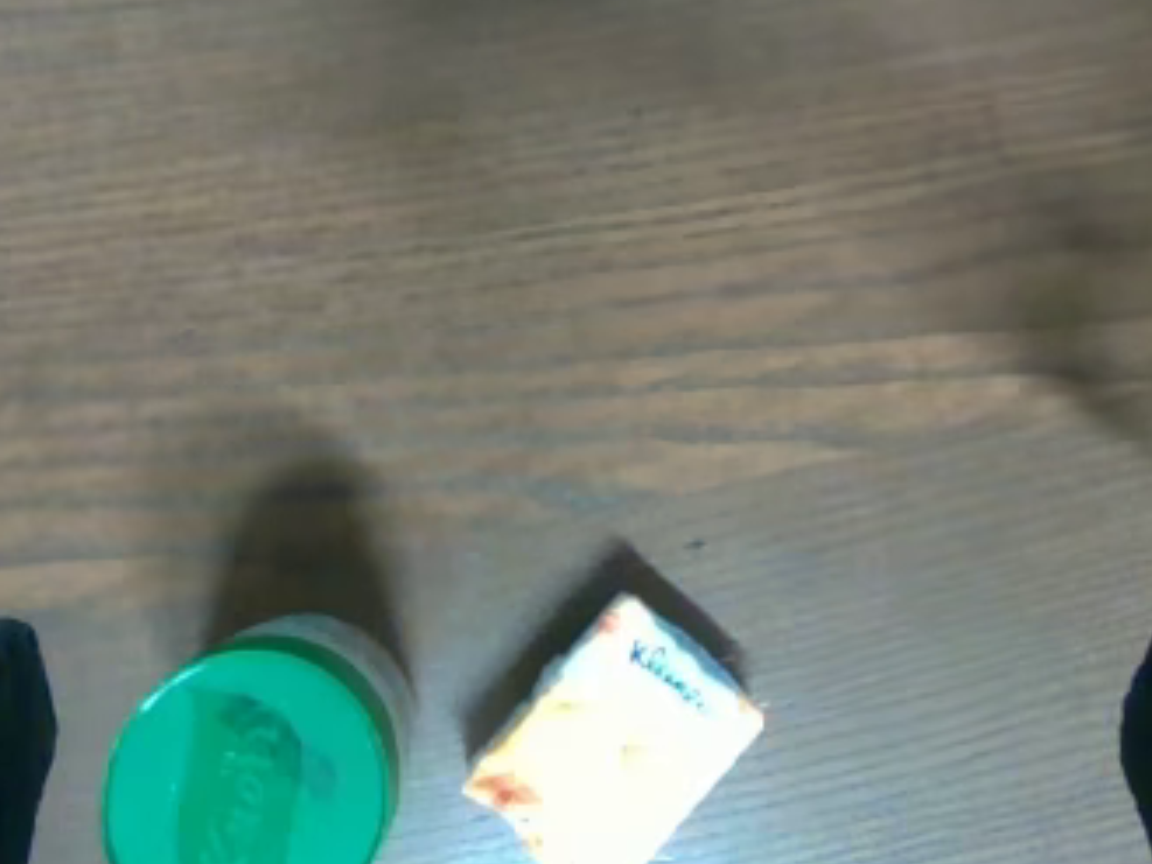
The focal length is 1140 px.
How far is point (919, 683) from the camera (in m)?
0.35
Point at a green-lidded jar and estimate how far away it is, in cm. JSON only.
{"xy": [264, 743], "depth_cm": 25.8}
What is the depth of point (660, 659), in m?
0.32
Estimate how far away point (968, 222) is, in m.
0.38
